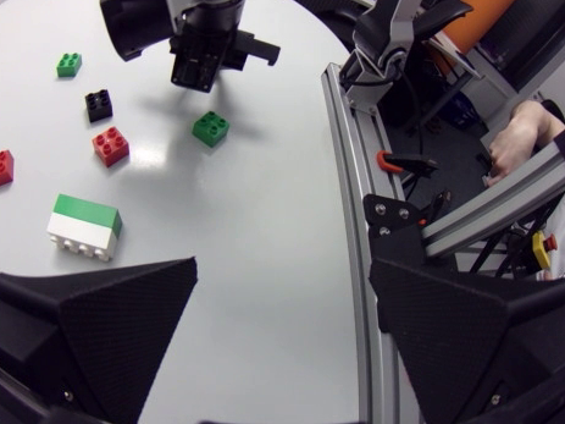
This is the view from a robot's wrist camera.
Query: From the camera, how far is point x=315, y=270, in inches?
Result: 11.6 in
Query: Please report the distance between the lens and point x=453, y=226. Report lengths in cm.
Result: 21.6 cm
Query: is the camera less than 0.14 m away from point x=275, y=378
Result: no
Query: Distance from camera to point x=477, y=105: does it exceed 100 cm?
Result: yes
